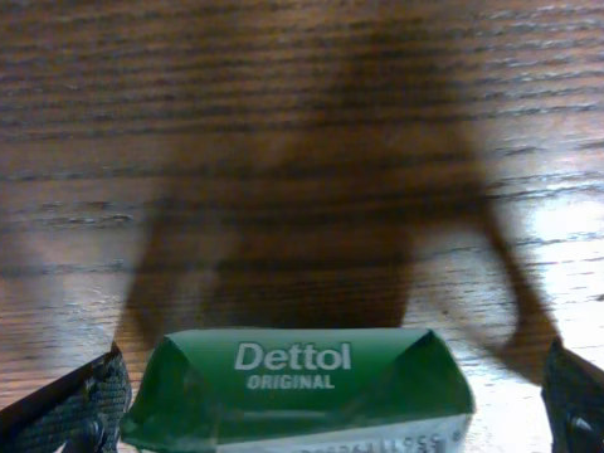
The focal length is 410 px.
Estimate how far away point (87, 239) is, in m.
0.08
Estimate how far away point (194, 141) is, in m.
0.07
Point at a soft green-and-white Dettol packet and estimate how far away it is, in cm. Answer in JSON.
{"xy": [253, 390], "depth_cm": 6.8}
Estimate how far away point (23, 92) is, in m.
0.07
